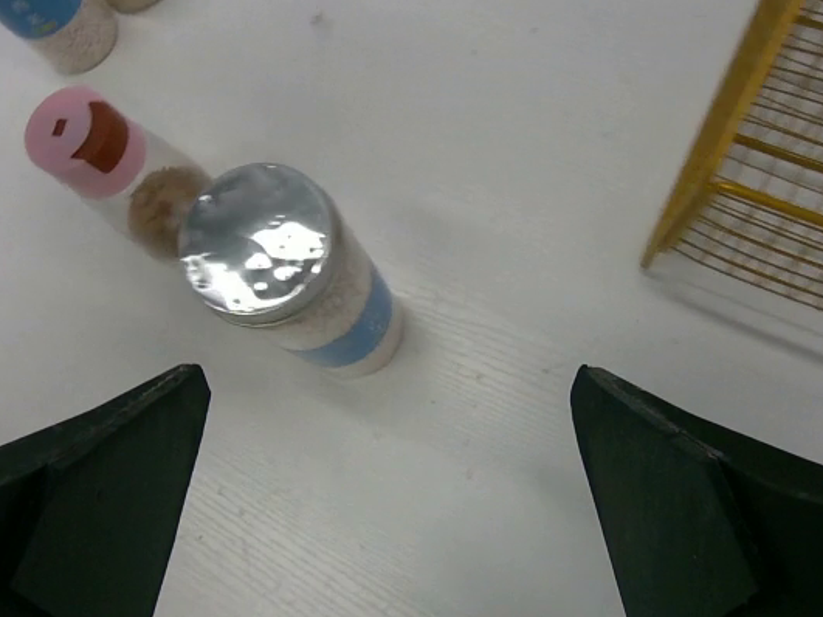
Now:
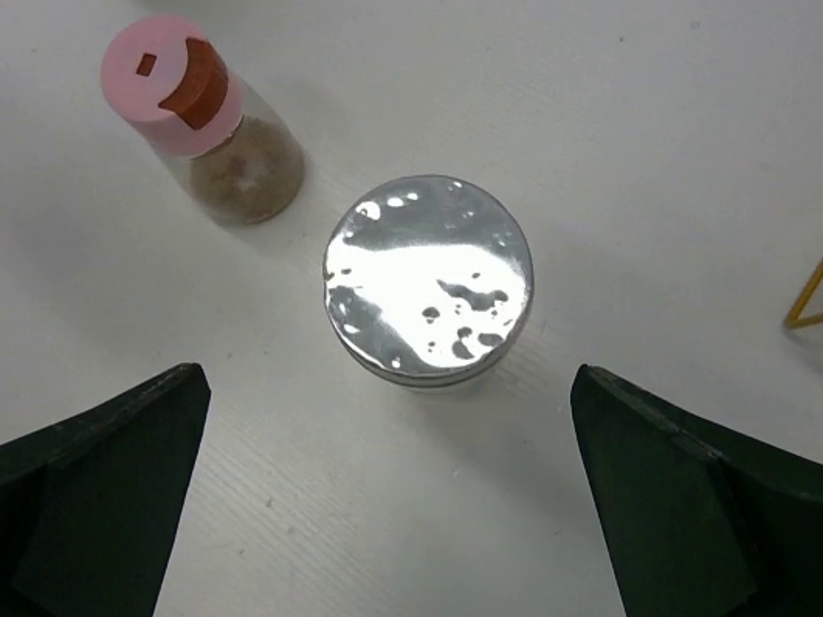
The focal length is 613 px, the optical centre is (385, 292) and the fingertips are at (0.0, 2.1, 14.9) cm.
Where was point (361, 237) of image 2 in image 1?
[202, 223]
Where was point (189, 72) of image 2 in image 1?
[93, 127]
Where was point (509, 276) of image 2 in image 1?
[314, 233]
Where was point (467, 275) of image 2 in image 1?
[283, 237]
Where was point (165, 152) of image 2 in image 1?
[87, 197]
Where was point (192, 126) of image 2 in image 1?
[102, 170]
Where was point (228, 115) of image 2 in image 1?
[134, 160]
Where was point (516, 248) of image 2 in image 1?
[319, 211]
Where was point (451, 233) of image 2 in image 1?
[268, 207]
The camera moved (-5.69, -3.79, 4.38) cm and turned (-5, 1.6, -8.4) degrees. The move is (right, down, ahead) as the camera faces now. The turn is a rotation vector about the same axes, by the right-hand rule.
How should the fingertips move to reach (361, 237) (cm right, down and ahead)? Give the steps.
In image 1: (202, 223)
Lens distortion: small
Without the rotation = (202, 223) rotated by (5, -1.6, 8.4) degrees = (197, 139)
Shift in x = 197 − 361 = -164 px
Pixels from centre = 197 − 385 = -188 px
Depth = (focal length × move right − pixels from centre × move ahead) ÷ shift = (613 × (-5.69) − (-188) × 4.38) ÷ (-164) = (-3487.97 − (-823.44)) ÷ (-164) = -2664.53 ÷ (-164) = 16.2 cm
Right of the camera = (x − centre x) × depth ÷ focal length = (361 − 385) × 16.2 ÷ 613 = -0.6 cm
Down from the camera = (y − centre y) × depth ÷ focal length = (237 − 292) × 16.2 ÷ 613 = -1.5 cm
Offset = (right, down, depth) − fingertips = (-0.6, -1.5, 16.2) − (0.0, 2.1, 14.9) = (-0.6, -3.6, 1.3) cm
Between the fingers? no
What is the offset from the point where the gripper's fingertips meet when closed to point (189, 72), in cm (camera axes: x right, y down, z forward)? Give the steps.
In image 1: (93, 127)
Lens distortion: small
Without the rotation = (93, 127) rotated by (5, -1.6, 8.4) degrees = (95, 21)
Shift in x = 95 − 189 = -94 px
Pixels from centre = 95 − 385 = -290 px
Depth = (focal length × move right − pixels from centre × move ahead) ÷ shift = (613 × (-5.69) − (-290) × 4.38) ÷ (-94) = (-3487.97 − (-1270.2)) ÷ (-94) = -2217.77 ÷ (-94) = 23.6 cm
Right of the camera = (x − centre x) × depth ÷ focal length = (189 − 385) × 23.6 ÷ 613 = -7.5 cm
Down from the camera = (y − centre y) × depth ÷ focal length = (72 − 292) × 23.6 ÷ 613 = -8.5 cm
Offset = (right, down, depth) − fingertips = (-7.5, -8.5, 23.6) − (0.0, 2.1, 14.9) = (-7.5, -10.6, 8.7) cm
Between the fingers? no
